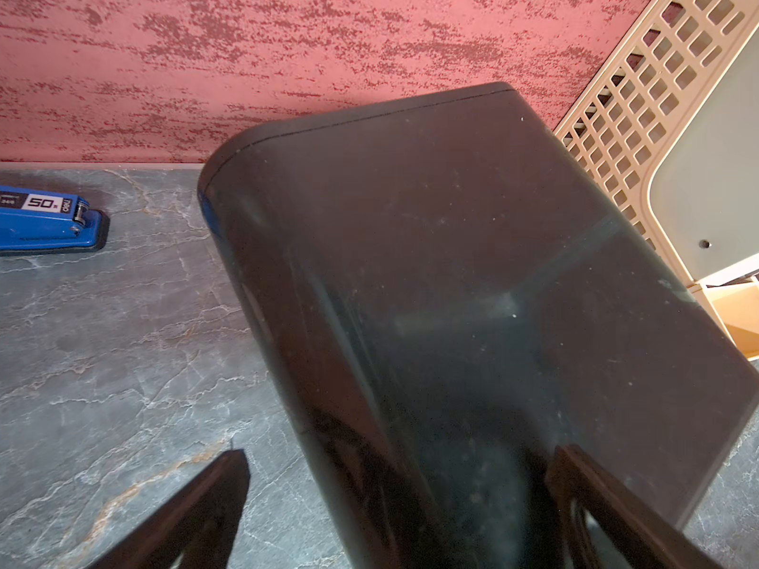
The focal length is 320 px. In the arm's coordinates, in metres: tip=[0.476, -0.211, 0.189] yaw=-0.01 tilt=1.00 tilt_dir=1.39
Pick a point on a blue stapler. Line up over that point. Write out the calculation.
Blue stapler: pixel (32, 222)
Where the gripper would land: (400, 462)
Gap right in the picture ~ -0.243 m
Gap up in the picture ~ 0.151 m
Picture right, in the arm's axes = (cos(yaw), sin(yaw)) = (cos(-0.01), sin(-0.01)) = (1.000, -0.010)
Picture up, in the arm's axes = (-sin(yaw), cos(yaw)) = (0.010, 1.000)
Move = gap right * picture right + gap up * picture up = -0.243 * (1.000, -0.010) + 0.151 * (0.010, 1.000) = (-0.241, 0.153) m
New position = tip + move = (0.476, -0.211) + (-0.241, 0.153) = (0.235, -0.058) m
Length of the move = sqrt((-0.241)**2 + 0.153**2) = 0.285 m
Lined up already (within 0.02 m)? 0.285 >= 0.02, so no
